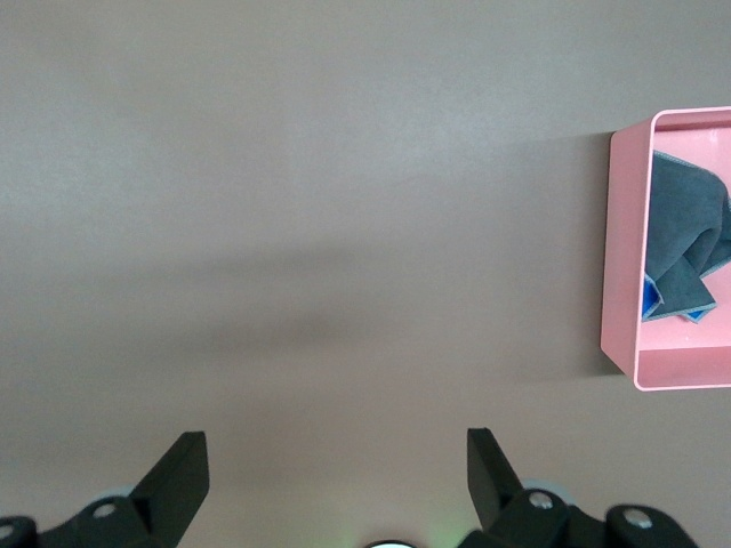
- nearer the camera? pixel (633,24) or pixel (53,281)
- Pixel (633,24)
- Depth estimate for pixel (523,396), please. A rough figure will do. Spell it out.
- Six hundred forty-one millimetres
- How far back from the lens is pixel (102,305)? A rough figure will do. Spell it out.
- Six hundred twenty-eight millimetres
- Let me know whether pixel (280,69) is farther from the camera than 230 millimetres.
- Yes
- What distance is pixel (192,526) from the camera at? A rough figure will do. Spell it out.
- Seven hundred one millimetres
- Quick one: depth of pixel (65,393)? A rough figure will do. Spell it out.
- Six hundred fifty-eight millimetres
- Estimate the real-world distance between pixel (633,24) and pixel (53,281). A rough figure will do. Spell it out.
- Eight hundred thirty-nine millimetres
